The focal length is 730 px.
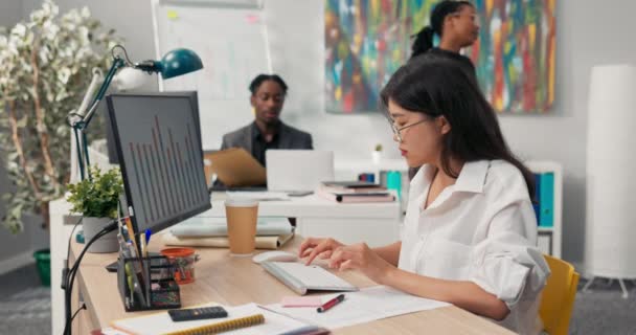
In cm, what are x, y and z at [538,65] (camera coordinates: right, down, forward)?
(139, -64, 460)

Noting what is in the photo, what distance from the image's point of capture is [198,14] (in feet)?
14.6

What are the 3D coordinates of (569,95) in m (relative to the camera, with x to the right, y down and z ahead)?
(1.61, -0.46, 4.68)

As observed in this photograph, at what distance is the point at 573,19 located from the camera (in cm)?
461

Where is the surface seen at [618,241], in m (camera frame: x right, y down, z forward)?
(1.70, 0.42, 4.12)

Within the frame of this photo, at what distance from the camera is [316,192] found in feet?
9.73

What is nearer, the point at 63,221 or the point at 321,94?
the point at 63,221

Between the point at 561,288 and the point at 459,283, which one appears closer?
the point at 459,283

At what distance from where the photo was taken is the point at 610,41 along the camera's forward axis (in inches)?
182

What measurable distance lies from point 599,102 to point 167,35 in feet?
8.35

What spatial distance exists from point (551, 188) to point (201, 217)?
9.23 feet

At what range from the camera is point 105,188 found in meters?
1.79

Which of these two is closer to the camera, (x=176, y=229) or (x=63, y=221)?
(x=176, y=229)

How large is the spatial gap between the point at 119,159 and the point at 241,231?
0.43 m

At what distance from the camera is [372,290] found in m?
1.38

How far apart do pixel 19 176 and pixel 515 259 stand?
11.4 feet

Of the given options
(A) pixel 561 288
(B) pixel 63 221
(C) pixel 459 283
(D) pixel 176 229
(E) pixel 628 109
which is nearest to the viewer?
(C) pixel 459 283

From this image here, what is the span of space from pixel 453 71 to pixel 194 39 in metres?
3.16

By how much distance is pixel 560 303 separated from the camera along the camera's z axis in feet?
5.11

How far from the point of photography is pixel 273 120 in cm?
410

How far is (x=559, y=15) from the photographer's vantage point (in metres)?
4.61

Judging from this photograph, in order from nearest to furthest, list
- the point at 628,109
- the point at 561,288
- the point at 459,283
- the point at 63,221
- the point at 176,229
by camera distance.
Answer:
the point at 459,283 → the point at 561,288 → the point at 176,229 → the point at 63,221 → the point at 628,109

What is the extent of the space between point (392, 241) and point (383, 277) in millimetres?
1371
